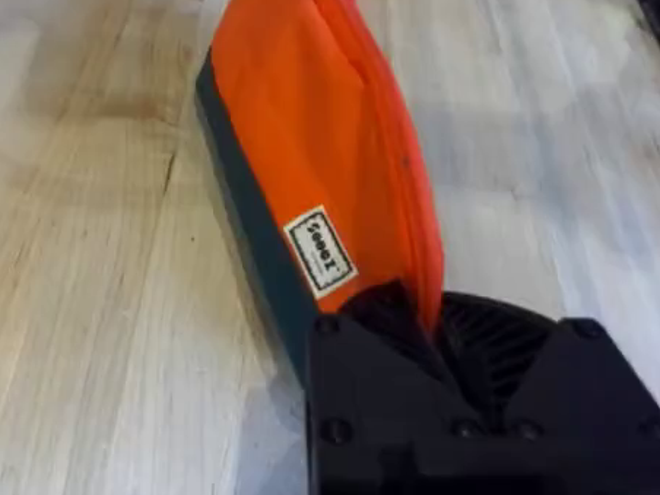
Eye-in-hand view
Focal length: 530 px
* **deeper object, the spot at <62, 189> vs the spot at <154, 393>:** the spot at <62, 189>
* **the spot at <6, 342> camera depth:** 8.7 inches
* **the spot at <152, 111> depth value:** 11.6 inches
